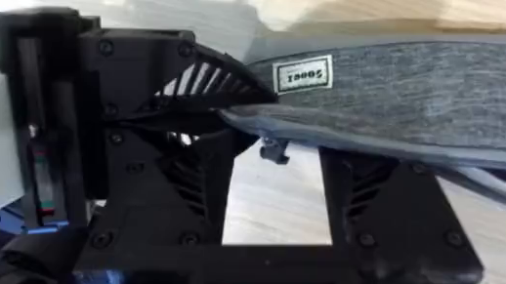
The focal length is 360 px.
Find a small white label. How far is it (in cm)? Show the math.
Position in the image: (302, 75)
Opposite edges: (274, 78), (332, 71)
Apparent span = sqrt((332 - 274)^2 + (78 - 71)^2) = 58 px
True span ≈ 3.6 cm
Distance = focal length * true span / apparent span = 360 * 3.6 / 58 = 22.3 cm
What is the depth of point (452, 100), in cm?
17.3
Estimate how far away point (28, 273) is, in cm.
29.3
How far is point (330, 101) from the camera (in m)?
0.200
